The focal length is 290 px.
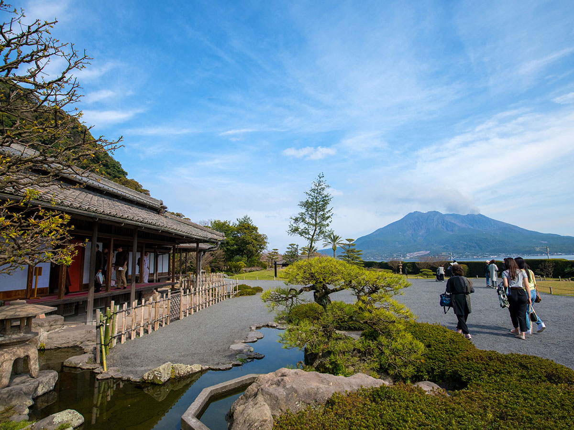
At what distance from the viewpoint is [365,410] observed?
3.05m

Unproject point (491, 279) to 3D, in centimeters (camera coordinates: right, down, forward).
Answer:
(1211, 384, 1714)

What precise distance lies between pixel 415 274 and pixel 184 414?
104ft

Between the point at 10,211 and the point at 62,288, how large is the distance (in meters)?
2.59

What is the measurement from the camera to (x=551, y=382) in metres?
3.62

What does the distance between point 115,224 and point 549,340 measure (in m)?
11.6

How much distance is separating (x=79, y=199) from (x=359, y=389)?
8040 mm

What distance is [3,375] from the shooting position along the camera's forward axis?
14.2 feet

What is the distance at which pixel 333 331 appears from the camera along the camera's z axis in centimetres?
526

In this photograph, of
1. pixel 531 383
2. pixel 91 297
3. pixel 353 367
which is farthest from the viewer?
pixel 91 297

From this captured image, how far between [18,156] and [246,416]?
4.19m

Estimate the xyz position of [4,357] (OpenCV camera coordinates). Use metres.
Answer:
(-4.25, 2.14, 4.35)

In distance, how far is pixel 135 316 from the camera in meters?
7.58

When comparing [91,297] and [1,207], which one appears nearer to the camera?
[1,207]

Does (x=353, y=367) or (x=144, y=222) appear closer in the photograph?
(x=353, y=367)

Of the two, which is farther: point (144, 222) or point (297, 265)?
point (144, 222)

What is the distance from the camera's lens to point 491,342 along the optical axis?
6707 millimetres

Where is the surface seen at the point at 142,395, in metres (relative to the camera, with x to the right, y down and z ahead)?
(-2.42, 3.02, 4.85)

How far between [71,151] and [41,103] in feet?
2.15

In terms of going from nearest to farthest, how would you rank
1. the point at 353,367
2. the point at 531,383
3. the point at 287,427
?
the point at 287,427, the point at 531,383, the point at 353,367

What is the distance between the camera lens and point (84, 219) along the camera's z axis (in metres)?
7.94

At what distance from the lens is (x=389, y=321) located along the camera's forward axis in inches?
197

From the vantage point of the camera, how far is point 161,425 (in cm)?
403
